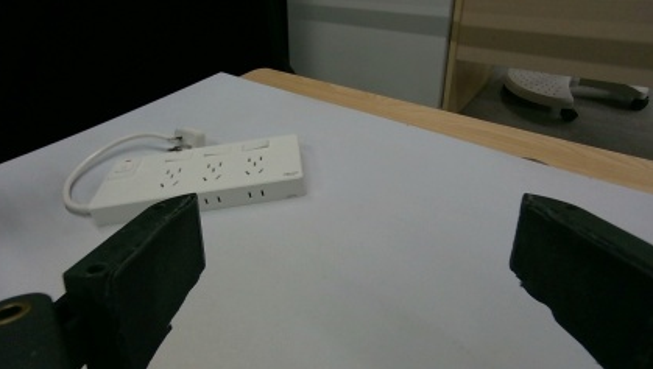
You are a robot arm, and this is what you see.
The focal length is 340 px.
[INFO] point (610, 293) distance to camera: 66mm
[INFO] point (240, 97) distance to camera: 557mm
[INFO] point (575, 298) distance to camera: 73mm
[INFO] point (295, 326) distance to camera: 237mm
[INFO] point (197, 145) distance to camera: 403mm
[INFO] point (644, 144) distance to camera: 1346mm
